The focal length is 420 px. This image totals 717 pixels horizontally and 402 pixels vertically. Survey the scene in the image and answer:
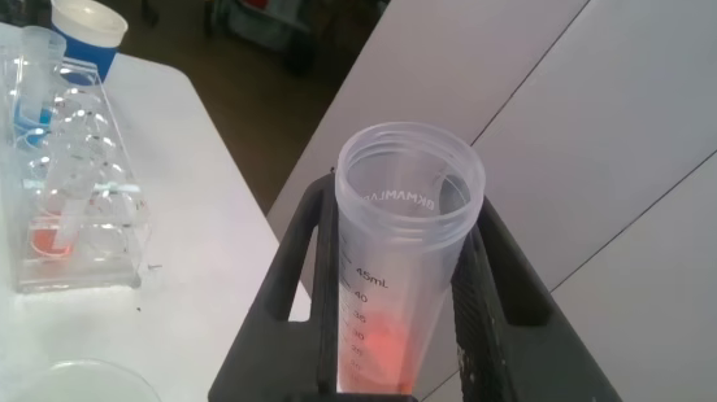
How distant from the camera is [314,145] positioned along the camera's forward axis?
4.375 ft

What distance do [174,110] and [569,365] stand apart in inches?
24.58

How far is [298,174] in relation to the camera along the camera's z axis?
4.544ft

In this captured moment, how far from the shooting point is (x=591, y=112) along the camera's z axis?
3.047 feet

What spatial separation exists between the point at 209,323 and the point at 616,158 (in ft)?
2.915

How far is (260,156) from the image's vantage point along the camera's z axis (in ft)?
6.978

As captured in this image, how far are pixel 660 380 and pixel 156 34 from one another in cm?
290.5

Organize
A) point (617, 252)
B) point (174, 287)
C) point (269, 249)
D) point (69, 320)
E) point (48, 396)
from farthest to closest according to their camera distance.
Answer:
1. point (617, 252)
2. point (269, 249)
3. point (174, 287)
4. point (69, 320)
5. point (48, 396)

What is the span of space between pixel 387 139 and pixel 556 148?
97.2 centimetres

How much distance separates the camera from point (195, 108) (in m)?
0.634

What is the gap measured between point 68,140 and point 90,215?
10.2cm

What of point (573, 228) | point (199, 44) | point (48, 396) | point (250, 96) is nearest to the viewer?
point (48, 396)

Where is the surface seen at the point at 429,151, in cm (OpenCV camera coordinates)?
(2.0, -1.4, 11.7)

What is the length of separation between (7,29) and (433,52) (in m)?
0.869

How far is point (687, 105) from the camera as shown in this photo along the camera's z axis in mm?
831

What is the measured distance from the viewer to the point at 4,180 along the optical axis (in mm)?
367

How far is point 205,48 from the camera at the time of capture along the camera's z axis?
2.792 meters

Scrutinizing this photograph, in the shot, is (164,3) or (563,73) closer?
(563,73)

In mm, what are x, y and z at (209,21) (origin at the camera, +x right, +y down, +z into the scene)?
(-1021, -1234, 2897)

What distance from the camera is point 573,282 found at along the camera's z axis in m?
0.938

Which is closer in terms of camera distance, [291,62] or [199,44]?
[199,44]

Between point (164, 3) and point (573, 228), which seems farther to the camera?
point (164, 3)

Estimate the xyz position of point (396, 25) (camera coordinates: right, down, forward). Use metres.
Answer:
(0.102, -0.468, 1.130)
